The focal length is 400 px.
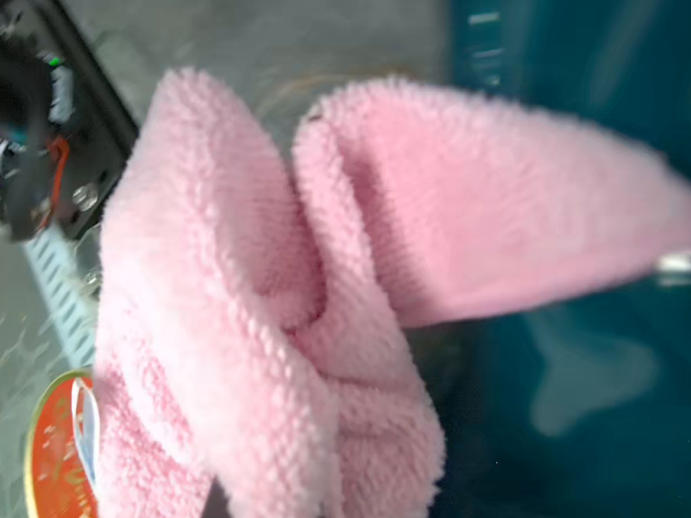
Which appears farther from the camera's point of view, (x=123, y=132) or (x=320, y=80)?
(x=123, y=132)

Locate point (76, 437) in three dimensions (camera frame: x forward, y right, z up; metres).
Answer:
(0.173, -0.131, -0.082)

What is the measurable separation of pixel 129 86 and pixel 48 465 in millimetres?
214

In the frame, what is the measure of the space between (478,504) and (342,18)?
0.198m

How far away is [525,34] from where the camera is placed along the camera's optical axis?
164 millimetres

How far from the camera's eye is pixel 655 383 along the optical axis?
145mm

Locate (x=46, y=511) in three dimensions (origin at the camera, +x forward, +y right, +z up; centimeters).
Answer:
(17.8, -15.2, -12.1)

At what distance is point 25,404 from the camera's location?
0.250 m

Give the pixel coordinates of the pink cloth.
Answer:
[260,262]

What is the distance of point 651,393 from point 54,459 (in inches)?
9.73

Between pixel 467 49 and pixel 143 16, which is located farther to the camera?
pixel 143 16

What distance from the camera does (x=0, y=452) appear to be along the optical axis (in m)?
0.258

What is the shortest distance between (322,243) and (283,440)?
41mm

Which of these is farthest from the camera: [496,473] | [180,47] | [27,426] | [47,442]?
[27,426]

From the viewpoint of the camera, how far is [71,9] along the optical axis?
0.862 feet

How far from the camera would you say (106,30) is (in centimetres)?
24.8

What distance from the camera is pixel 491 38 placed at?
0.168m

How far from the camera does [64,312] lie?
0.240m
